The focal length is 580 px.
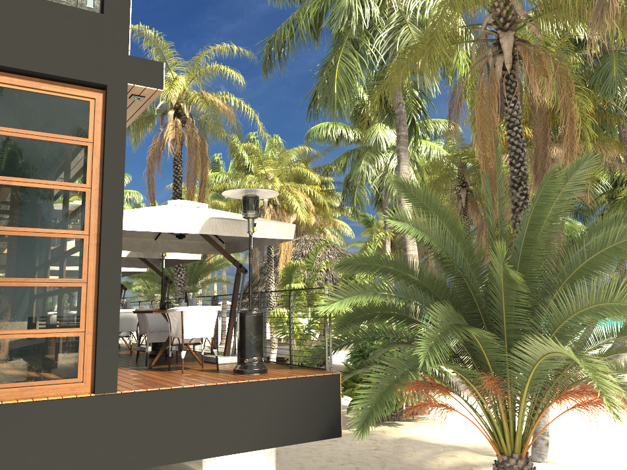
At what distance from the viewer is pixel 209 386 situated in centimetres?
593

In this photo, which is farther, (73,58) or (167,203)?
(167,203)

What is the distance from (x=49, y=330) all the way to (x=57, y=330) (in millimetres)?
61

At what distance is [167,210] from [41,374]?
9.05 ft

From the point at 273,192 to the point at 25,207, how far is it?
9.21 feet

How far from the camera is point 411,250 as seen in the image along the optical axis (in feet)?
49.0

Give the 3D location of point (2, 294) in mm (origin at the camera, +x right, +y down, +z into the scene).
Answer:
(-2697, 520, 5114)

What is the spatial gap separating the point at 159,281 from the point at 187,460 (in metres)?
18.6

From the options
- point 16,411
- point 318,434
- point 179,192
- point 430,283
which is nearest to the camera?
point 16,411

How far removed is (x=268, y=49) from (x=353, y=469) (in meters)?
11.2

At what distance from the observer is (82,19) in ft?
18.5

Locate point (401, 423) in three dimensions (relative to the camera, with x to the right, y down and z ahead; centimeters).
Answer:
(196, 418, 1309)

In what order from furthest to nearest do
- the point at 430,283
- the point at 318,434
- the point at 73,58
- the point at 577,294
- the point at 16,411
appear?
1. the point at 430,283
2. the point at 577,294
3. the point at 318,434
4. the point at 73,58
5. the point at 16,411

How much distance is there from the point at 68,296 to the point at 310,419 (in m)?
2.88

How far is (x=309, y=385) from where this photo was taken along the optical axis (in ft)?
21.4

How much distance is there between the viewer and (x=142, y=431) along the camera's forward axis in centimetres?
553

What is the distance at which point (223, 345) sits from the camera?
4781cm

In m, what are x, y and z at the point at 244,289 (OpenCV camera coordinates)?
(-3.18, 2.50, 27.22)

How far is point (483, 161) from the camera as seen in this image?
9.58m

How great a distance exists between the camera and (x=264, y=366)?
680cm

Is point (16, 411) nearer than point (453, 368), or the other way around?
point (16, 411)

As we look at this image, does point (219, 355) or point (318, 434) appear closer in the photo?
point (318, 434)

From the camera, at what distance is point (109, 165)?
563 cm
